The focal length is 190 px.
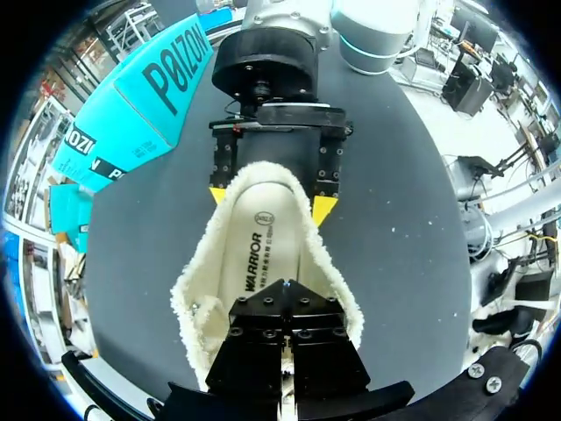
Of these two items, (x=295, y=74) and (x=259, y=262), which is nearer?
(x=295, y=74)

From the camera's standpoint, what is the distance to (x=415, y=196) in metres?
0.173

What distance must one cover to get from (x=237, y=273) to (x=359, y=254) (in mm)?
114

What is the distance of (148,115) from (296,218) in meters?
0.233

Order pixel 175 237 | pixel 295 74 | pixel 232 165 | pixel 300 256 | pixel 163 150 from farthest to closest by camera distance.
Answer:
pixel 163 150 > pixel 175 237 > pixel 232 165 > pixel 300 256 > pixel 295 74

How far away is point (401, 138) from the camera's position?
19.6 centimetres

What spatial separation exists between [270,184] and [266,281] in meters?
0.084

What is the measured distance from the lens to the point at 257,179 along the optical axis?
160mm

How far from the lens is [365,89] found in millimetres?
230

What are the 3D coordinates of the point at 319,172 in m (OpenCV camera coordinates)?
(0.029, -0.036, 0.151)

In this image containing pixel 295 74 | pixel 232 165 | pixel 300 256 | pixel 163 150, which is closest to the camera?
pixel 295 74

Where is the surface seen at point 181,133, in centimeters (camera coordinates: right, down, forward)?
(-16.6, -13.2, 24.7)

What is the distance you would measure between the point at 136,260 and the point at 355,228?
0.283m

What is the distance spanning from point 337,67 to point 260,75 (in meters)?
0.277

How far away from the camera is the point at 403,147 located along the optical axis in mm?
191

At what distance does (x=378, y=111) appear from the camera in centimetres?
21.2

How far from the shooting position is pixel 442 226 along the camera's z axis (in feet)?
0.520

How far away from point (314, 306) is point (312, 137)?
0.190 m

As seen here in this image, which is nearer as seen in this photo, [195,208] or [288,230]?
[288,230]

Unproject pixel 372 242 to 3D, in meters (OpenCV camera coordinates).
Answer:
(0.086, 0.027, 0.167)

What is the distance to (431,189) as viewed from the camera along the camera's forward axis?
17.2 centimetres

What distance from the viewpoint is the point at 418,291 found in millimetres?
145

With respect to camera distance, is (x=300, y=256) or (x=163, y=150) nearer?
(x=300, y=256)
